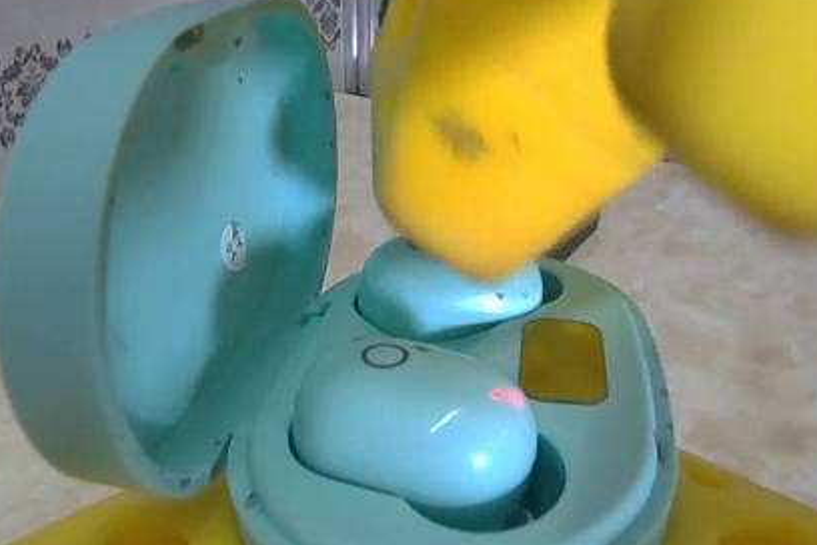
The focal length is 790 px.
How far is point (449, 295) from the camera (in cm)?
8.4
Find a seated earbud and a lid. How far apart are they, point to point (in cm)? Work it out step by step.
Seated earbud: pixel (413, 297), depth ≈ 8.4 cm
Lid: pixel (169, 205), depth ≈ 7.3 cm
Difference across the image ≈ 2.4 cm
Depth difference = 8.4 - 7.3 = 1.1 cm
Total distance = √(difference across the image² + depth difference²) = √(2.4² + 1.1²) = 2.6 cm
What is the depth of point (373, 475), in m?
0.062
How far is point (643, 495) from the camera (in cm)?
6.1
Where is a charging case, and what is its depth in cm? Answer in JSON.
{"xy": [165, 315], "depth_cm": 7.2}
